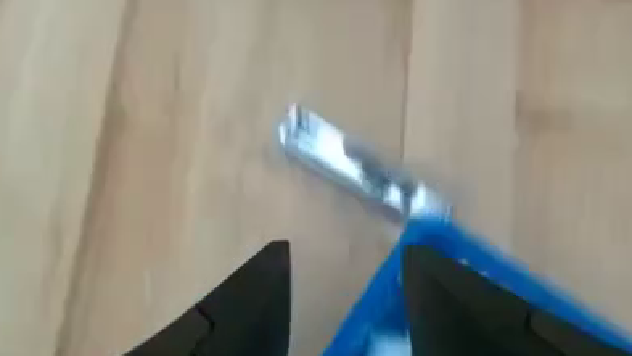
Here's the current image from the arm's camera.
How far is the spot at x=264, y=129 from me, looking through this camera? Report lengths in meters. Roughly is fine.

Depth: 0.23 meters.

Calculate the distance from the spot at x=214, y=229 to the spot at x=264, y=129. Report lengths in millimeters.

About 48 millimeters apart.

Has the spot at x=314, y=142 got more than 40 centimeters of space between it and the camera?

nope

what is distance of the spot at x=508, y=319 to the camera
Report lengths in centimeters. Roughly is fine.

Looks like 7 centimeters.

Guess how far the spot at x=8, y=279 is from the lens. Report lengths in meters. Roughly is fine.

0.22 meters from the camera.

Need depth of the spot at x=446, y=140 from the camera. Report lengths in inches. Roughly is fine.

9 inches.

